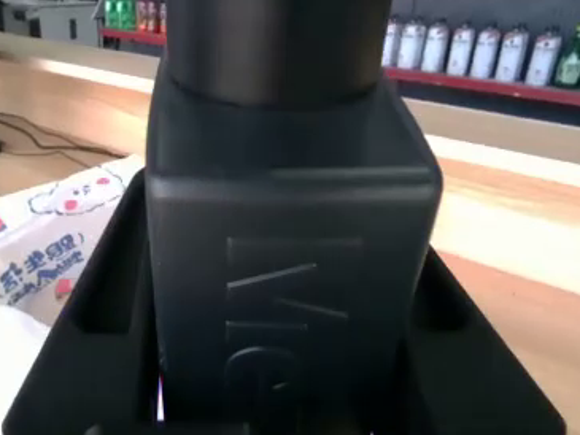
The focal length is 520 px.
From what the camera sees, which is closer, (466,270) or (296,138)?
(296,138)

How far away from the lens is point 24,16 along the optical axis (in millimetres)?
4760

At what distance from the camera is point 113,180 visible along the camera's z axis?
49.7cm

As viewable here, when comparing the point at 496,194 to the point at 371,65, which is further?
the point at 496,194

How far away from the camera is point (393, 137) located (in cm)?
6.9

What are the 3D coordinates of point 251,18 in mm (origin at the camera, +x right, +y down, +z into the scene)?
(-5, -24, 63)

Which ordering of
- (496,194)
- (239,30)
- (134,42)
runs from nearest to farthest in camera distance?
1. (239,30)
2. (496,194)
3. (134,42)

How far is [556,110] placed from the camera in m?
2.024

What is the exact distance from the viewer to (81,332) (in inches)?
2.99

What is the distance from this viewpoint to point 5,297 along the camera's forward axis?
48.7 centimetres

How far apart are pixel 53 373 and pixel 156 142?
0.035m

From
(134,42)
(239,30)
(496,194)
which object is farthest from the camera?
(134,42)

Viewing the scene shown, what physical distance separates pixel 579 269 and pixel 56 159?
73.6 centimetres

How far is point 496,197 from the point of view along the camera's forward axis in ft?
1.981

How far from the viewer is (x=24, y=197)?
47.1 centimetres

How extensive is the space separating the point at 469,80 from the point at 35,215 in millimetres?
1848

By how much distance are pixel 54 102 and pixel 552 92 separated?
1.668 m

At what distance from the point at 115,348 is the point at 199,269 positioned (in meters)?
0.020

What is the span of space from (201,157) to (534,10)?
2.287 metres

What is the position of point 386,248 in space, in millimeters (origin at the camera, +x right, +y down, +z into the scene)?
(12, 4, 69)

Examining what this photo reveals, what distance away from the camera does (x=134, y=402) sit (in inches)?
2.67

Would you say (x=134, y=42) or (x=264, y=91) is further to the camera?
(x=134, y=42)

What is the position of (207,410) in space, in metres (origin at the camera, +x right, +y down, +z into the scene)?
(-0.013, 0.031, 0.083)
